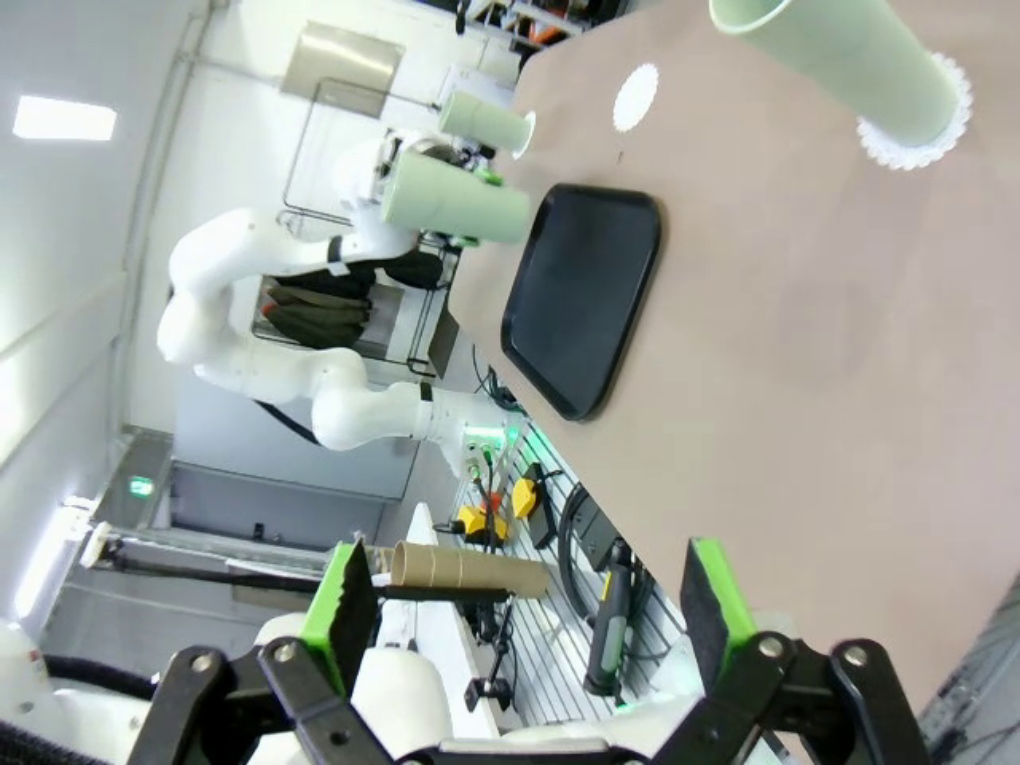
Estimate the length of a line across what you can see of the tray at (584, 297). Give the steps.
Actual size ≈ 26.6 cm
Opposite edges: (542, 396), (615, 190)
Size in pixels = √((615 - 542)² + (396 - 190)²) = 219 px
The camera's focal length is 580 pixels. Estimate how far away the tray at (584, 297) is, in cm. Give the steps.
Distance from the camera = focal length × actual size / size in pixels = 580 × 26.6 / 219 = 70.4 cm
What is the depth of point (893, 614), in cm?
26.5
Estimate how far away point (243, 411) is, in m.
4.298
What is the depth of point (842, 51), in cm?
22.8
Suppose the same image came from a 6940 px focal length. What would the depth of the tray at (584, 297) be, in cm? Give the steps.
Distance from the camera = focal length × actual size / size in pixels = 6940 × 26.6 / 219 = 842.9 cm
